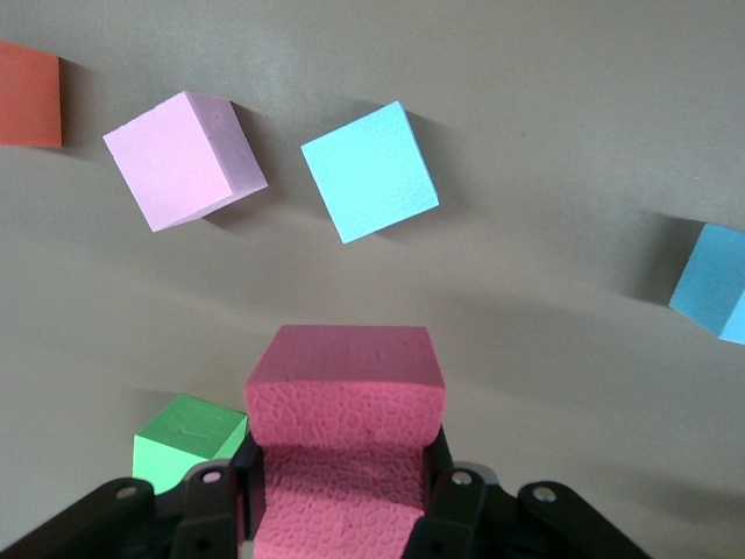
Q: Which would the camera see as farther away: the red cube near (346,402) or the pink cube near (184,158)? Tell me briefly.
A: Farther: the pink cube
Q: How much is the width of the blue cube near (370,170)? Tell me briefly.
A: Around 2.4 inches across.
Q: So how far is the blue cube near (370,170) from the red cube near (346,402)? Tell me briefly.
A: Roughly 6.1 inches.
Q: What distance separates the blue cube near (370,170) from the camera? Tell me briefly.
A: 9.8 inches from the camera.
